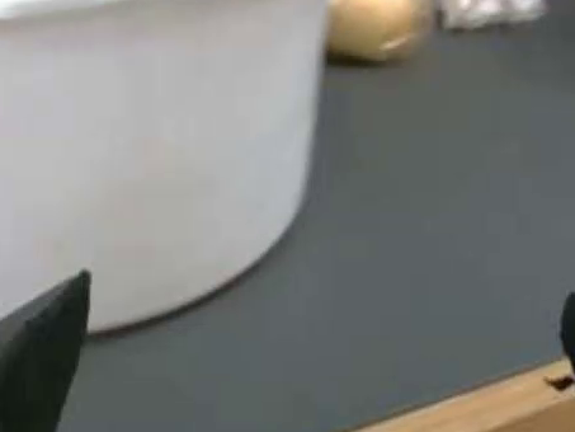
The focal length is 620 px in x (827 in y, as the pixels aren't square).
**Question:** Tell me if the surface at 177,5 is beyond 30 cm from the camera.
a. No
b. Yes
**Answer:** a. No

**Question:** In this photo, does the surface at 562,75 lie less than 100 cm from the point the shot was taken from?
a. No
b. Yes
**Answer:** b. Yes

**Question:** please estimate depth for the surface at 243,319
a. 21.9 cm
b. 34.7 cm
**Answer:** a. 21.9 cm

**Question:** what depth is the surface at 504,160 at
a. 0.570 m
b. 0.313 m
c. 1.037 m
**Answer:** b. 0.313 m

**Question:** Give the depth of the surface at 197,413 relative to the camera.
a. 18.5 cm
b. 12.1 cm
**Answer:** a. 18.5 cm

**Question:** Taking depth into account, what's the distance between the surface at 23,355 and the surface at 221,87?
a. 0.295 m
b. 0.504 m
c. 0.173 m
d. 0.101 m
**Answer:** d. 0.101 m

